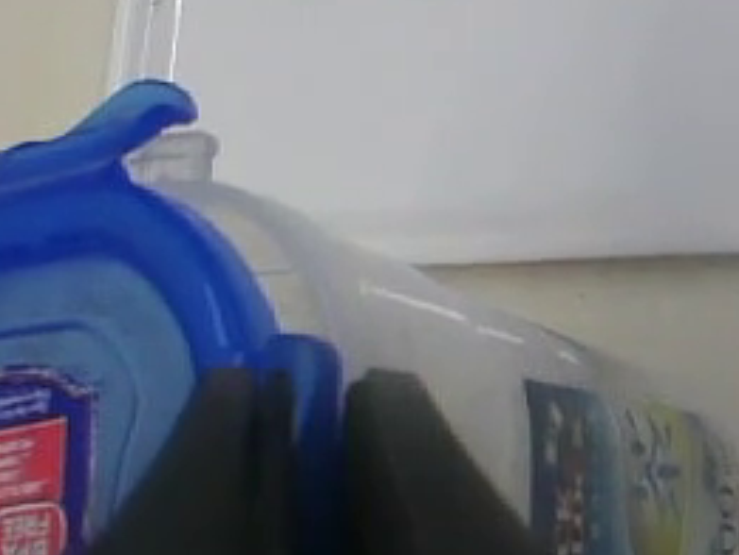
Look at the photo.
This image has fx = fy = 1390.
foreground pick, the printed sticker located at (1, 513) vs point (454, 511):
Point (454, 511).
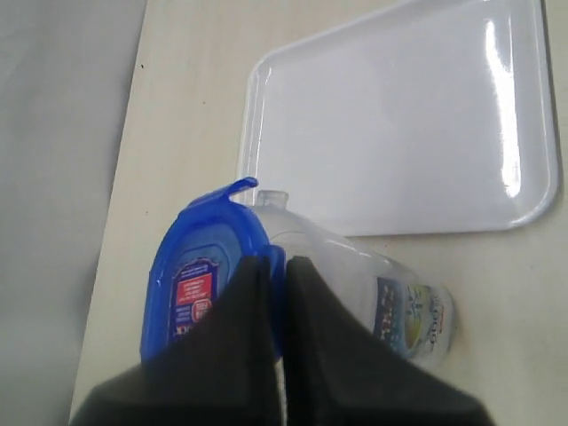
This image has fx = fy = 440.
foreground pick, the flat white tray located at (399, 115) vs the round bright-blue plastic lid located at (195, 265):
The round bright-blue plastic lid.
